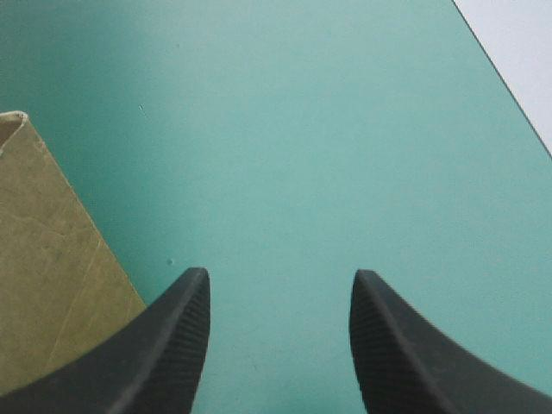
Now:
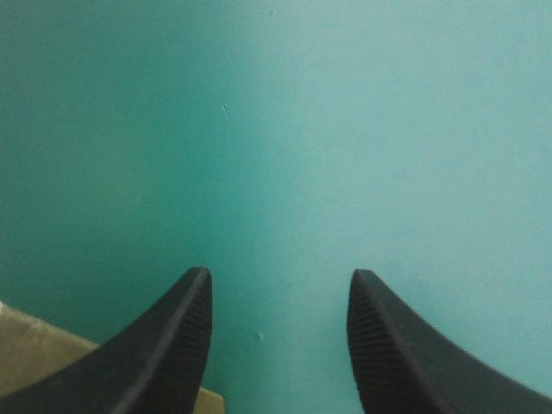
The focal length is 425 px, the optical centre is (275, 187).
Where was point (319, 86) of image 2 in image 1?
[215, 92]
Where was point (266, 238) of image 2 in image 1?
[177, 193]
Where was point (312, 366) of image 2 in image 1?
[215, 276]
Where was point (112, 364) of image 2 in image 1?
on the gripper
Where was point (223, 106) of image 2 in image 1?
[140, 106]
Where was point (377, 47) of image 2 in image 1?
[255, 68]
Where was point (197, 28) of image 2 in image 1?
[118, 54]
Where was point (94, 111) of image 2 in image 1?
[23, 113]
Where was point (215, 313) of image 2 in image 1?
[133, 251]
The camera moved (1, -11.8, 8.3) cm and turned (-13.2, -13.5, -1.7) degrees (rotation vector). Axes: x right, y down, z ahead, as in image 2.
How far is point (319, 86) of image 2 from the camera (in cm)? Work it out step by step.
Match in image 1: (215, 92)
Lens distortion: small
With the camera's turn undone = (215, 92) rotated by (13.2, 13.5, 1.7) degrees = (320, -18)
Shift in y = -18 - 86 = -104 px
Pixels from centre = -18 - 187 = -205 px
Depth = (focal length · move down - pixels from centre · move ahead) / shift = (425 · (-11.8) - (-205) · 8.3) / (-104) = (-5015 - (-1701.5)) / (-104) = -3313.5 / (-104) = 31.9 cm
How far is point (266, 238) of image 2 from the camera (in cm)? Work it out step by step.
Match in image 1: (177, 193)
Lens distortion: small
With the camera's turn undone = (177, 193) rotated by (13.2, 13.5, 1.7) degrees = (279, 93)
Shift in y = 93 - 238 = -145 px
Pixels from centre = 93 - 187 = -94 px
Depth = (focal length · move down - pixels from centre · move ahead) / shift = (425 · (-11.8) - (-94) · 8.3) / (-145) = (-5015 - (-780.2)) / (-145) = -4234.8 / (-145) = 29.2 cm
